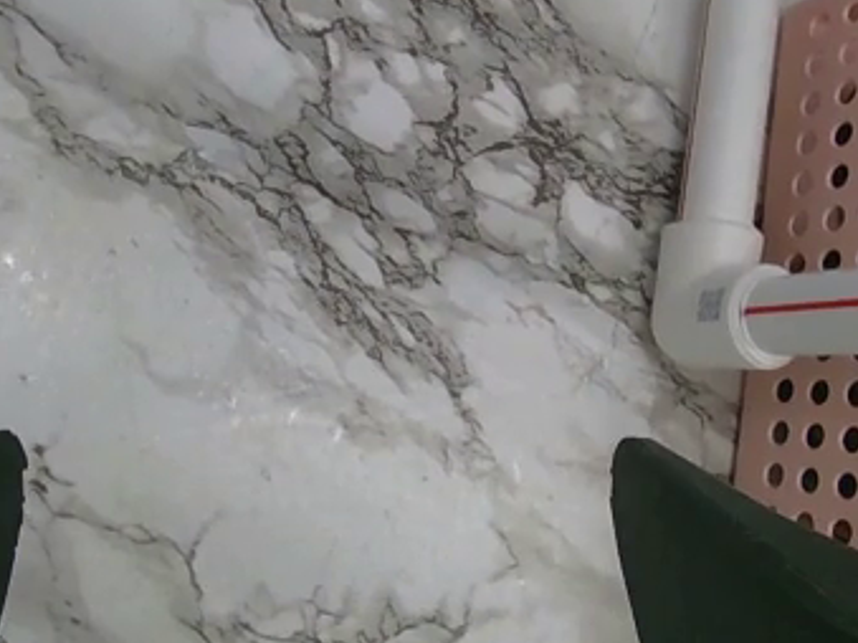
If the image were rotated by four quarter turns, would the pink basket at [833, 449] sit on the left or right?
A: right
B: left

A

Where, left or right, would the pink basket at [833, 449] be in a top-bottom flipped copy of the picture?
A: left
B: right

B

